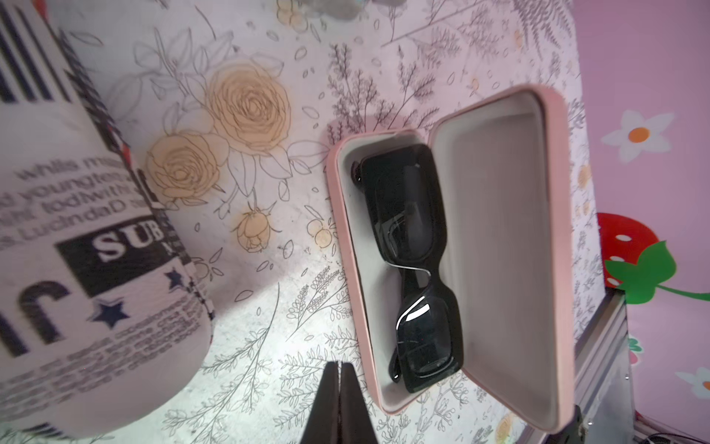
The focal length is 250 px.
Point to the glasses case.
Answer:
[499, 238]

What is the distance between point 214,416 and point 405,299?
0.117 meters

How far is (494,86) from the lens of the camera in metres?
0.214

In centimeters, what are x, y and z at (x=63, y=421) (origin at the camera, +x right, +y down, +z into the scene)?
(-8.7, 5.5, 7.6)

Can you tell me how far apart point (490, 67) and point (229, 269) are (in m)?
0.247

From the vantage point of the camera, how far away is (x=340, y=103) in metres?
0.145

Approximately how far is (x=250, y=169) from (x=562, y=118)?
0.136m

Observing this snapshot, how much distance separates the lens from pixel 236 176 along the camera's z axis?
0.121 m

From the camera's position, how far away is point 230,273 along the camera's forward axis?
4.80 inches

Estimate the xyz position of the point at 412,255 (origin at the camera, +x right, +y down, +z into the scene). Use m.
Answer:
(0.038, 0.014, 0.145)

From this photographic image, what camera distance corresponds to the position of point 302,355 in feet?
0.471

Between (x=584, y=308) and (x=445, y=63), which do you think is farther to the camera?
(x=584, y=308)

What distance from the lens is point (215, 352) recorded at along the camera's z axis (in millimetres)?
121

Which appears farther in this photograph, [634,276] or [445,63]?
[634,276]

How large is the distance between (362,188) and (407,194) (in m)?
0.026

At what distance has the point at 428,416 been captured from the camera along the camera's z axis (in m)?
0.198

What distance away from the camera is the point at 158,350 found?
0.080m

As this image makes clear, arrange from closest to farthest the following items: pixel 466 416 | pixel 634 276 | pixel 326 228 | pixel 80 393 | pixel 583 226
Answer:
pixel 80 393 < pixel 326 228 < pixel 466 416 < pixel 583 226 < pixel 634 276
